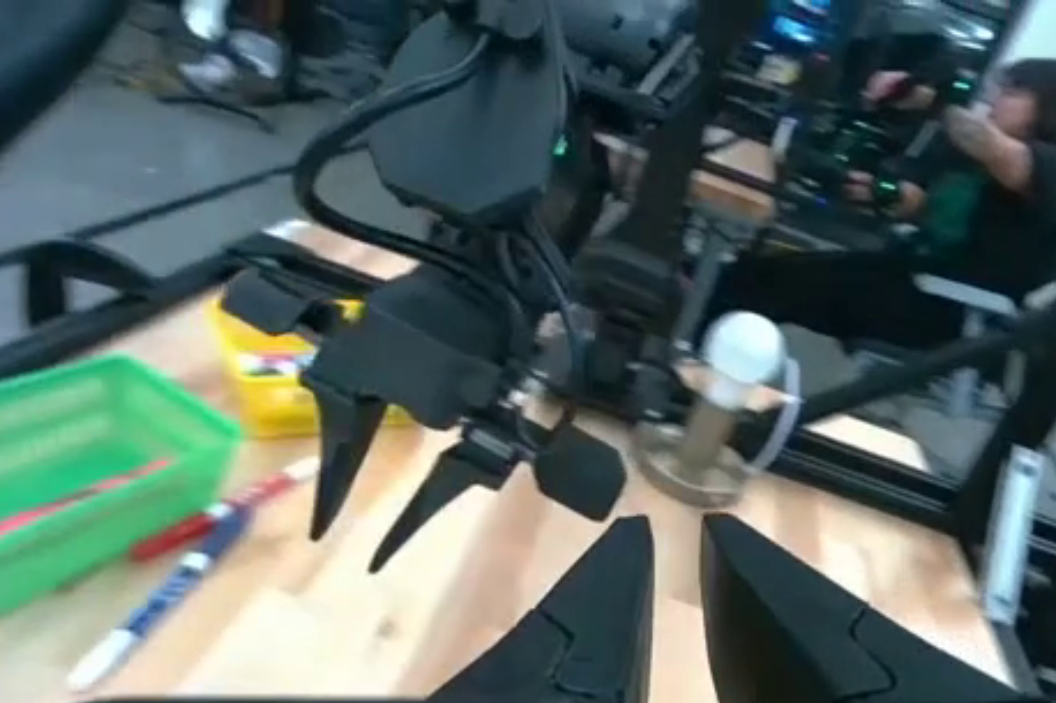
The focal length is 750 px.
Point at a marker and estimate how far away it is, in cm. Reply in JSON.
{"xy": [114, 648], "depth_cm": 35.5}
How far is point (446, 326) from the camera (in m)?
0.282
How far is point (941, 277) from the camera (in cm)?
203.3
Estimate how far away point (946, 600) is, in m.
0.609
